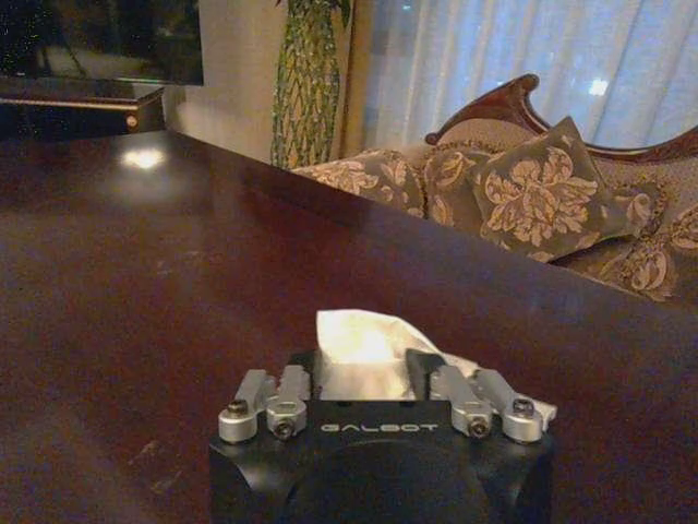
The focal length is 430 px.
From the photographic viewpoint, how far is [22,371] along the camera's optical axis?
21.6cm

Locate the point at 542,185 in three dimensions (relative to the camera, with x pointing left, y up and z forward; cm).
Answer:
(-55.5, 22.3, 119.0)

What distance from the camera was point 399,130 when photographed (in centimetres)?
254.8

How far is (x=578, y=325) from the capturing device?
287 mm

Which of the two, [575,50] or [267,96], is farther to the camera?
[267,96]

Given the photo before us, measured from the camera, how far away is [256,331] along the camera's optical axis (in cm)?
25.8

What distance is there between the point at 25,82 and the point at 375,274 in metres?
2.483

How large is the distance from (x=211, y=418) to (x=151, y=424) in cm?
2.7

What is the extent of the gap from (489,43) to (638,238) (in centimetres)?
139.8

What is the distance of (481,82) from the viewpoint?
219.6 centimetres

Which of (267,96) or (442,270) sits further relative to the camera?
(267,96)

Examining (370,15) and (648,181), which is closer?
(648,181)

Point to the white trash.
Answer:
[354,330]

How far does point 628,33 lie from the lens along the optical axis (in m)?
1.788

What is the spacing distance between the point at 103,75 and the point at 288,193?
2125 mm

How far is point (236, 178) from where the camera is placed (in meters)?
0.512

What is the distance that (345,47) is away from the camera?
94.35 inches

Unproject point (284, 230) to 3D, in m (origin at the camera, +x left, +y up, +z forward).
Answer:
(0.055, 0.031, 0.391)
